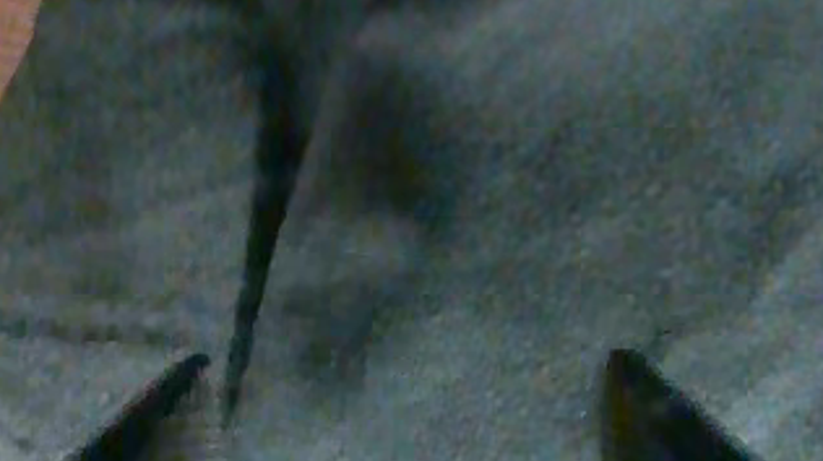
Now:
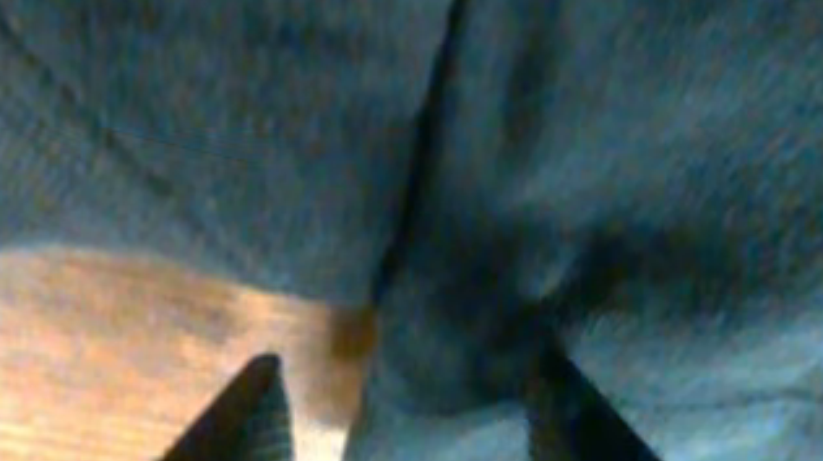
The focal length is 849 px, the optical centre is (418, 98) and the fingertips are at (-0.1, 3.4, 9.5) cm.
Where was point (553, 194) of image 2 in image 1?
[331, 459]
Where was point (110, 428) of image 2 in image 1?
out of view
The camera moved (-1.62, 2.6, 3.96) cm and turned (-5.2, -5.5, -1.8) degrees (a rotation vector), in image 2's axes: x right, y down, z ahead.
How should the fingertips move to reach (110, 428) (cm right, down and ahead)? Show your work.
Same point in image 1: out of view, so can't triangulate
Depth by eye ≈ 10.6 cm
Right of the camera = (x - centre x) × depth / focal length = (110 - 418) × 10.6 / 849 = -3.8 cm
Down from the camera = (y - centre y) × depth / focal length = (428 - 98) × 10.6 / 849 = 4.1 cm
Offset = (right, down, depth) - fingertips = (-3.8, 4.1, 10.6) - (-0.1, 3.4, 9.5) = (-3.7, 0.7, 1.1) cm
Between the fingers? maybe
